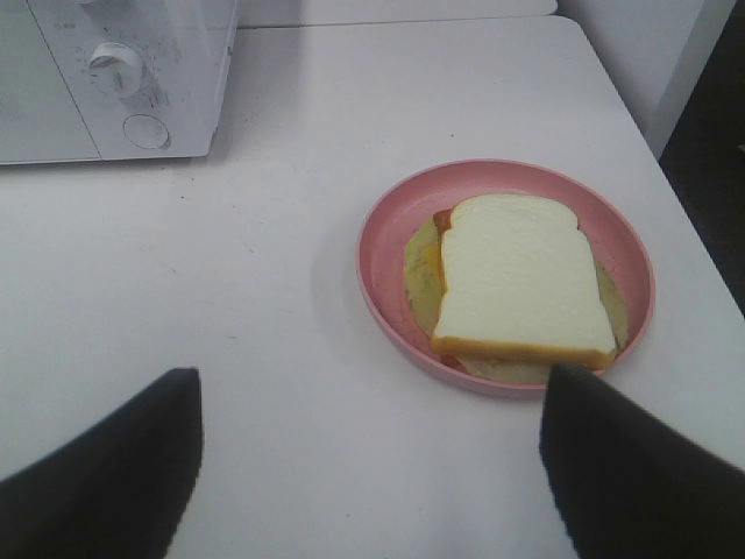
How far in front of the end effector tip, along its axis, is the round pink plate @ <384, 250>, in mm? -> The approach-axis offset between the TCP and the round pink plate @ <384, 250> is 322 mm.
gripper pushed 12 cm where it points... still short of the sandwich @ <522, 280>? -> Yep.
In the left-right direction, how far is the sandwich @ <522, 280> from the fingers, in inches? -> The off-center distance of the sandwich @ <522, 280> from the gripper centerline is 4.0 in to the right.
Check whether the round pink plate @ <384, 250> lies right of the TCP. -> Yep.
